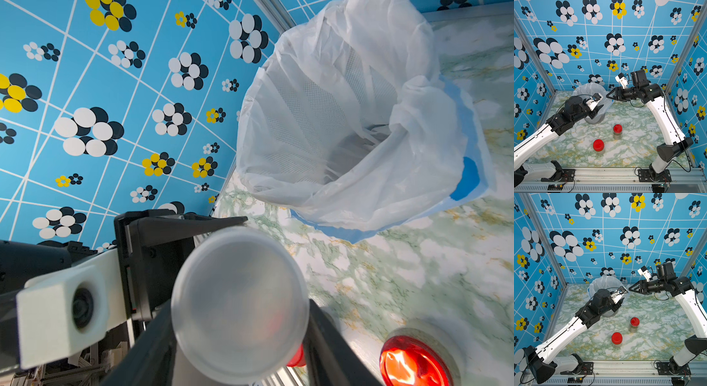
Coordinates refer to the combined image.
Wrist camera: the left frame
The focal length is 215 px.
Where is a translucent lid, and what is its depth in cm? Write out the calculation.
Position in the image: (241, 304)
Endpoints: (170, 305), (309, 305)
Apparent size = 309 − 170 = 139 px
Real size ≈ 5.4 cm
Depth = focal length × real size ÷ apparent size = 215 × 5.4 ÷ 139 = 8.4 cm
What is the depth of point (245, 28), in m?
0.658
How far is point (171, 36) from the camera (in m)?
0.571
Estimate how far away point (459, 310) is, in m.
0.305
